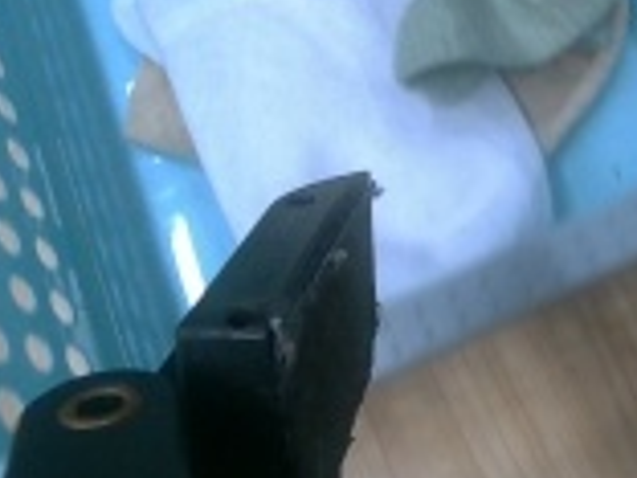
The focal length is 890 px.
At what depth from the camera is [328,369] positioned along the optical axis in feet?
0.282

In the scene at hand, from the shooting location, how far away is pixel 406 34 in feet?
0.701

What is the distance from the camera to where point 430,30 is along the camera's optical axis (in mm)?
209

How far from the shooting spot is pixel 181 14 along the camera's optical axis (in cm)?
25.5

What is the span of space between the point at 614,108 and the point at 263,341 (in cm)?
18.6

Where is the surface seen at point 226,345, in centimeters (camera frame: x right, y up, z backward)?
(-0.7, -0.8, -7.3)

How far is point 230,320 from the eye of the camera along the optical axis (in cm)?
7.5

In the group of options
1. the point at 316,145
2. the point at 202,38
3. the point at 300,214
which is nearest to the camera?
the point at 300,214

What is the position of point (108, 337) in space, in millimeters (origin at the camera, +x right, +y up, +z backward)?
(-52, -25, -245)

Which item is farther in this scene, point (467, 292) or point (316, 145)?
point (316, 145)

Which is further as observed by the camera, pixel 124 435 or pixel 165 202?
pixel 165 202

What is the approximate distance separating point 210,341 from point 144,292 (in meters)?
0.183

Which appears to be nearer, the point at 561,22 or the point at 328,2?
the point at 561,22

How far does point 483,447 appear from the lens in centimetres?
22.0

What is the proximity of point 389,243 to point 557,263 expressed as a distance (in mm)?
76

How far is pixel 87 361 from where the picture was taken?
23.2 centimetres

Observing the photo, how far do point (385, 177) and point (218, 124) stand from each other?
4.6 cm

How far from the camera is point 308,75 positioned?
23.4cm

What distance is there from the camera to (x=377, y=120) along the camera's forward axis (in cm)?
22.7

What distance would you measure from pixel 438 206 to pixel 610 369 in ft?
0.198

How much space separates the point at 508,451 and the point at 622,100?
9.9 centimetres

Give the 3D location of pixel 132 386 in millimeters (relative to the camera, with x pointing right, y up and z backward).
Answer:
(-14, -12, -75)

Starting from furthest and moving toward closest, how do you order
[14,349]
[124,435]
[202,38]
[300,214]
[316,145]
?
[202,38] > [316,145] > [14,349] > [300,214] > [124,435]
